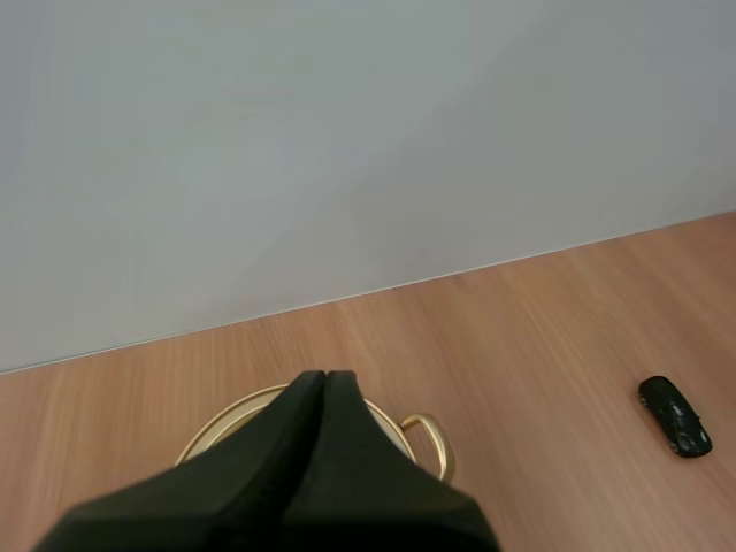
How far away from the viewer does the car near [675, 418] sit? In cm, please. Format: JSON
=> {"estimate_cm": 36.1}
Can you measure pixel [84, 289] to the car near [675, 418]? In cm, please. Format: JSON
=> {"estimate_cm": 49.8}
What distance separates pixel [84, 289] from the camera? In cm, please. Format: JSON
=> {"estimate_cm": 37.0}
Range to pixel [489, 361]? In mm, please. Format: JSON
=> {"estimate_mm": 420}
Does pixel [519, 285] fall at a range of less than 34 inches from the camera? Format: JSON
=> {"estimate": true}
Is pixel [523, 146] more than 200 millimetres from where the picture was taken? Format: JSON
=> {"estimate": true}
